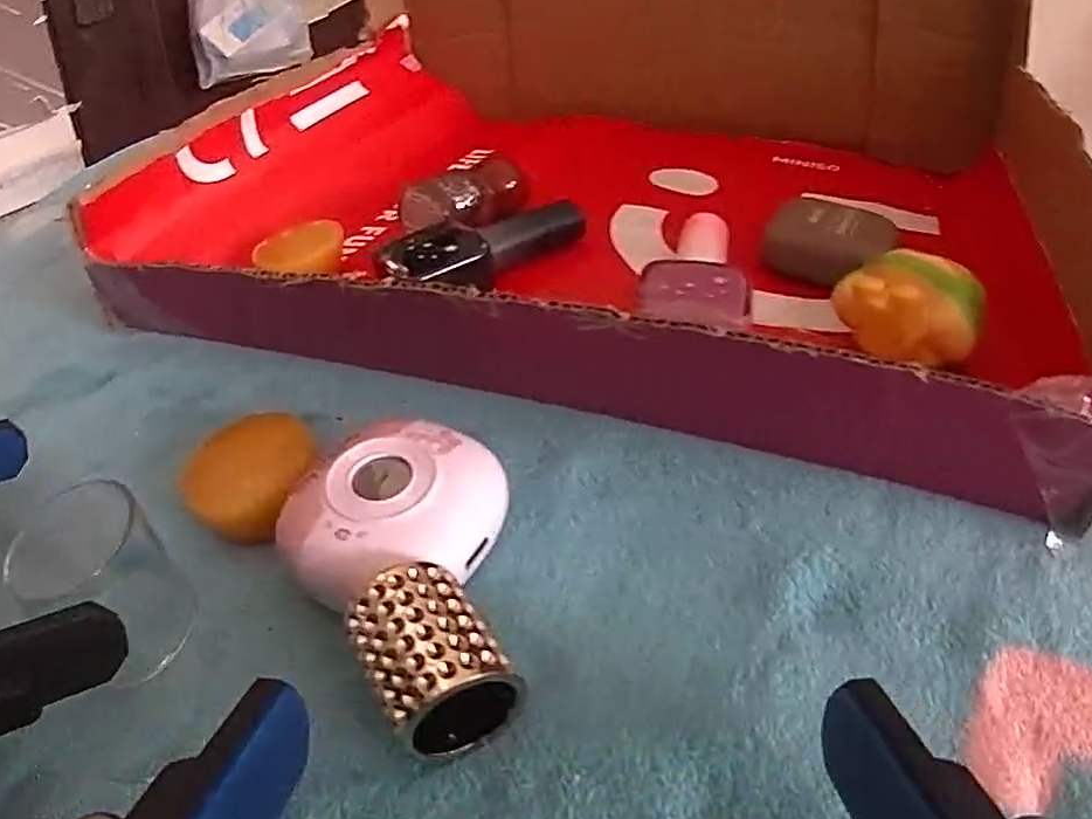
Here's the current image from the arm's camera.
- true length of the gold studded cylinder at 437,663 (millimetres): 37
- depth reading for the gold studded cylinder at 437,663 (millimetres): 116
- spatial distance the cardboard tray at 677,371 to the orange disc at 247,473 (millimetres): 107
